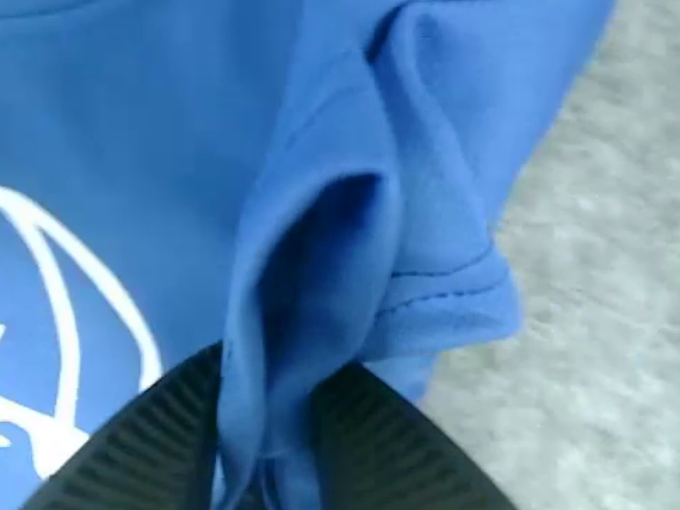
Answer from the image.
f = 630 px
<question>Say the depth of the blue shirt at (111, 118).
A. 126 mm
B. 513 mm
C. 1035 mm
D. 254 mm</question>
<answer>A</answer>
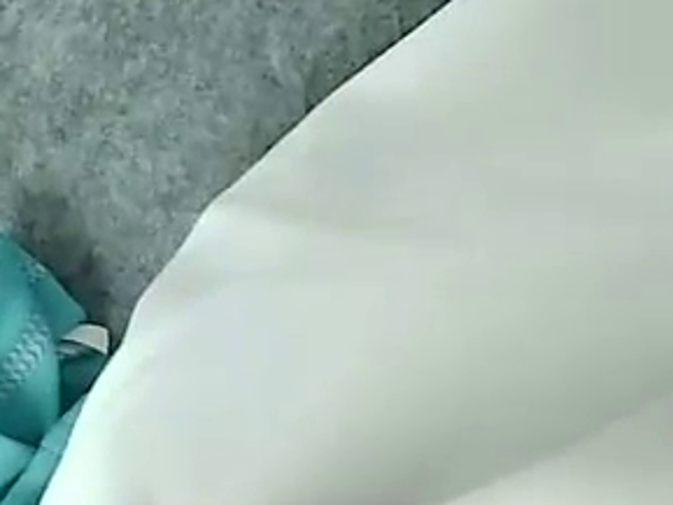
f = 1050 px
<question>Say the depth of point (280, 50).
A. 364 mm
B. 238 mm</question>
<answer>B</answer>
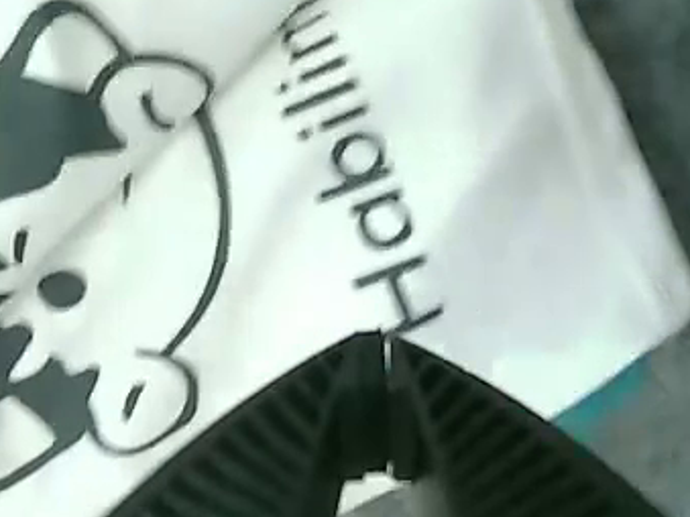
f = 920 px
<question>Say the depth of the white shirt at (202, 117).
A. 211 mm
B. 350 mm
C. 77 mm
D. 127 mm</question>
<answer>A</answer>
